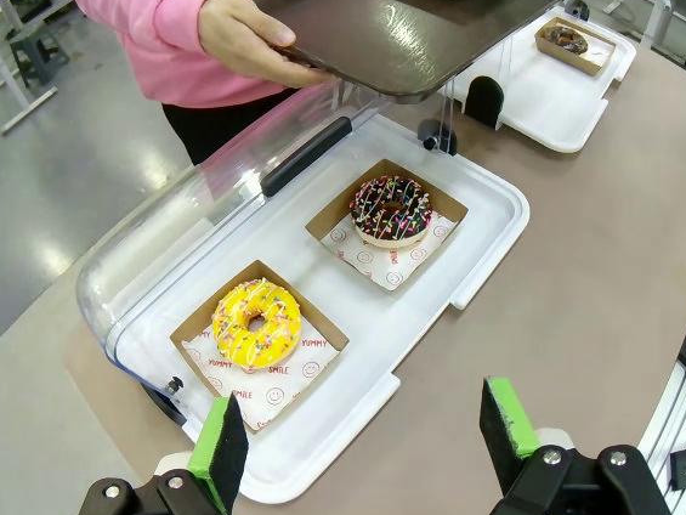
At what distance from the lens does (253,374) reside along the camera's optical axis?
43.3 cm

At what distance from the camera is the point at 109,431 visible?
421mm

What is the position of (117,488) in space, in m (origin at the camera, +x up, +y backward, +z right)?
(-0.053, -0.083, -0.053)

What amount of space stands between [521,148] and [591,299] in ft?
0.797

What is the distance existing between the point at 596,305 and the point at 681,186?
0.297 meters

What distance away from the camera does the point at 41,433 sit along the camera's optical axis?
122.1 centimetres

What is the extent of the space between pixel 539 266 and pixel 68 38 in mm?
3658

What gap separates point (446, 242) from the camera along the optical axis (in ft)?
1.642

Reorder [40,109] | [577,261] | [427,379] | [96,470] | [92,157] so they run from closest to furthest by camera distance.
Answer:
[427,379] < [577,261] < [96,470] < [92,157] < [40,109]

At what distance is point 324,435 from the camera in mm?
399

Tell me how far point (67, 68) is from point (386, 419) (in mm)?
3113

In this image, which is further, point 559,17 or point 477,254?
point 559,17

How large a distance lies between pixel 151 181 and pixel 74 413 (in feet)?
3.263

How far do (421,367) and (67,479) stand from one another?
54.53 inches

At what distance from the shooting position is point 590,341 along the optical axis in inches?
17.02

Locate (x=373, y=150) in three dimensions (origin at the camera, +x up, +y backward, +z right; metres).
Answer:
(0.146, -0.587, 0.041)

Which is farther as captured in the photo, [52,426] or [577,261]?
[52,426]

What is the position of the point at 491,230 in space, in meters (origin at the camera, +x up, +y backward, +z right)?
(0.033, -0.505, 0.177)

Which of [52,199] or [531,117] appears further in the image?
[52,199]

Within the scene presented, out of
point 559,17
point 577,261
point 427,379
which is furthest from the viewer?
point 559,17

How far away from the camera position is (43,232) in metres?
1.648

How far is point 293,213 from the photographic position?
54.0cm

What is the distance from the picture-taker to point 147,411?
434 millimetres
